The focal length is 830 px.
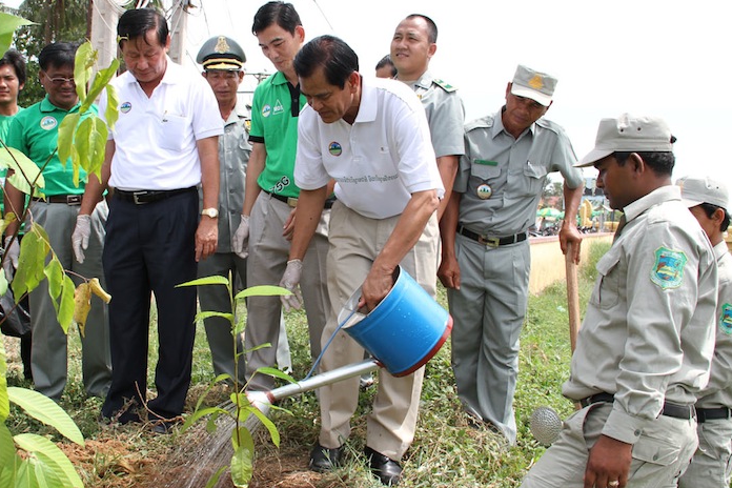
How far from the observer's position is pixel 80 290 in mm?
1694

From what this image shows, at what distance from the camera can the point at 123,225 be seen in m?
3.94

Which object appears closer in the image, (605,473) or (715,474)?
(605,473)

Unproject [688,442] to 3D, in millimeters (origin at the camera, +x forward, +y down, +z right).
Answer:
(2437, 562, 910)

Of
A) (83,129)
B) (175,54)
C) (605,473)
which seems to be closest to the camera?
(83,129)

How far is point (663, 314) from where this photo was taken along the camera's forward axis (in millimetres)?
2244

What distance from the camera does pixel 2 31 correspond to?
1277 millimetres

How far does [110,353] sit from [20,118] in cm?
135

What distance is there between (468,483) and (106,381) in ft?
6.93

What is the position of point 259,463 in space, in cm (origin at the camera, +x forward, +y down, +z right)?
(370, 98, -48)

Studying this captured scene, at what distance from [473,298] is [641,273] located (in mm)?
2034

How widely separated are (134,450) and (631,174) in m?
2.41

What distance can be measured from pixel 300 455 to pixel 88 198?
5.55 ft

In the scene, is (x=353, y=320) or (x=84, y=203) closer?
(x=353, y=320)

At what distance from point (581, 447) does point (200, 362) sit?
3672 millimetres

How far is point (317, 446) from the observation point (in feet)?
12.0

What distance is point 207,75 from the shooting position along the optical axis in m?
4.84

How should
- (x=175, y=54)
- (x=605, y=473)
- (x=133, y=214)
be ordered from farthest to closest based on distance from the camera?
1. (x=175, y=54)
2. (x=133, y=214)
3. (x=605, y=473)

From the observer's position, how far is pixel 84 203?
419cm

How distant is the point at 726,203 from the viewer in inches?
137

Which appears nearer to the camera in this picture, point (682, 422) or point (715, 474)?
point (682, 422)

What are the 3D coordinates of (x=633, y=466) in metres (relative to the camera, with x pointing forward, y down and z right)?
(2.33, 0.60, 0.72)

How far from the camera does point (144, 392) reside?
13.4 feet
